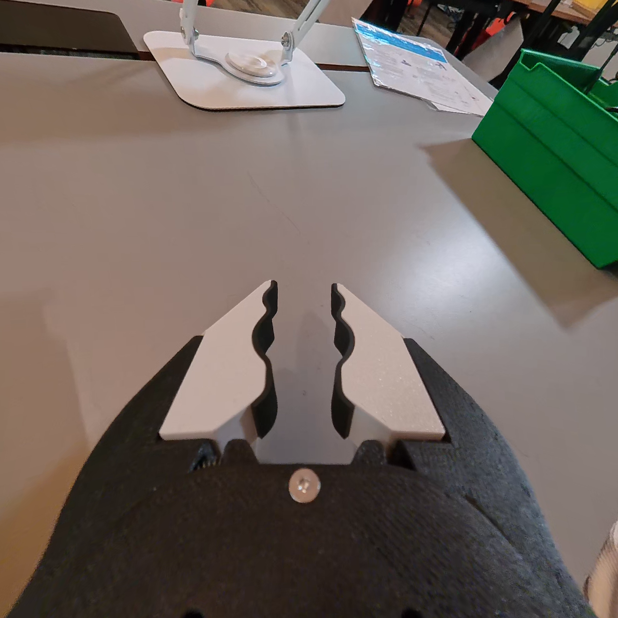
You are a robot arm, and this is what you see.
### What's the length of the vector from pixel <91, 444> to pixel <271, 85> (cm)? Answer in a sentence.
The segment joining pixel <91, 444> and pixel <271, 85> has a length of 41.4 cm.

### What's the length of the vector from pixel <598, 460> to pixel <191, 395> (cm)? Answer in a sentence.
The segment joining pixel <598, 460> and pixel <191, 395> has a length of 29.1 cm.

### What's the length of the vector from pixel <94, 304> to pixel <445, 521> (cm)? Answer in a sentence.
The segment joining pixel <94, 304> and pixel <445, 521> has a length of 19.8 cm.

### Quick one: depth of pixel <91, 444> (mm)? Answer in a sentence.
The camera sees pixel <91, 444> at a depth of 128 mm.

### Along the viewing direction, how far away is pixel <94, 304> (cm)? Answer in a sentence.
Looking through the camera, pixel <94, 304> is about 16.0 cm away.

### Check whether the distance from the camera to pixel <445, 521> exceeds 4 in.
No.

